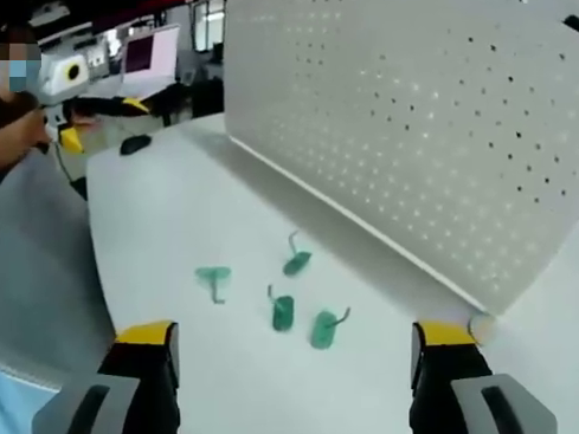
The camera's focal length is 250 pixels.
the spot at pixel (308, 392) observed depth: 20.2 cm
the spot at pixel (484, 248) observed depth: 24.0 cm
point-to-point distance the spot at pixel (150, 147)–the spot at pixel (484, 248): 75.4 cm
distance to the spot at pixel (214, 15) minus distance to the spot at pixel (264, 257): 372.7 cm
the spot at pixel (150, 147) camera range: 59.5 cm
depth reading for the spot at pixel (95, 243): 32.2 cm
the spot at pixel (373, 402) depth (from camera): 18.9 cm
